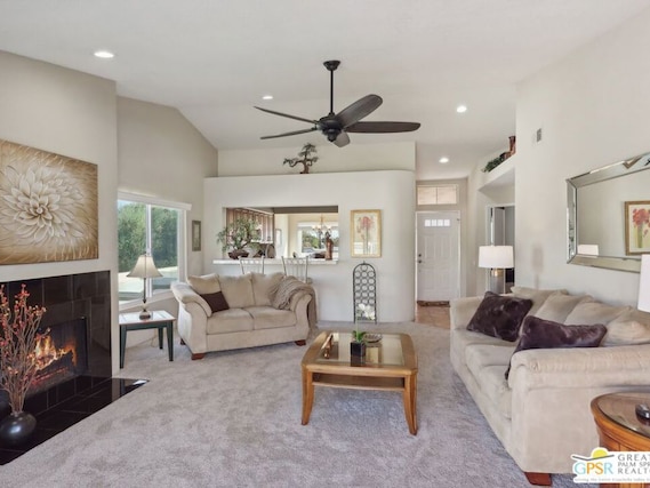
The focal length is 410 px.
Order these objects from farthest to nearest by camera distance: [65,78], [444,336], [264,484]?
[444,336] → [65,78] → [264,484]

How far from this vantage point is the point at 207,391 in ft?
11.8

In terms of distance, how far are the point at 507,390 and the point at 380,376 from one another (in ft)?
3.07

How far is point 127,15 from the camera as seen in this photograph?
2748 millimetres

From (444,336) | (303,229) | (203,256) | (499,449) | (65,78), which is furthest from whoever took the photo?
(303,229)

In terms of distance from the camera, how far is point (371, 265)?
6.65 m

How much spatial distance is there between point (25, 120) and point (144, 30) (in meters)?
1.19

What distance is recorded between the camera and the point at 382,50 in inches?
137

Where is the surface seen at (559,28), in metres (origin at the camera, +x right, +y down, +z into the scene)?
(1.74, -1.60, 3.14)

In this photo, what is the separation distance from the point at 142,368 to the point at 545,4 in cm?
465

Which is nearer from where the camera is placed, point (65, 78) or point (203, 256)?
point (65, 78)

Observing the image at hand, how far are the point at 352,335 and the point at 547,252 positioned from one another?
85.9 inches

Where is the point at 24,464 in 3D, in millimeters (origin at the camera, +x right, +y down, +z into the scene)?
(-1806, 1325, 2424)

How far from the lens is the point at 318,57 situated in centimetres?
360

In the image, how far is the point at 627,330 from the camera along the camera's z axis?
239cm

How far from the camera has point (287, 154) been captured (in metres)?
7.25

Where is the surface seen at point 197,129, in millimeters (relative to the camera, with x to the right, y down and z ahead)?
(-2075, -1849, 6631)

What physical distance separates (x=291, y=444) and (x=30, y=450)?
1.67 m

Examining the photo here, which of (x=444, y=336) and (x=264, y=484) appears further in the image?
(x=444, y=336)

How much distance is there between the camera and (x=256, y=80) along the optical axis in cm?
417

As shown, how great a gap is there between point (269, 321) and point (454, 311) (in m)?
2.08

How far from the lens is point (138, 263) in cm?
435
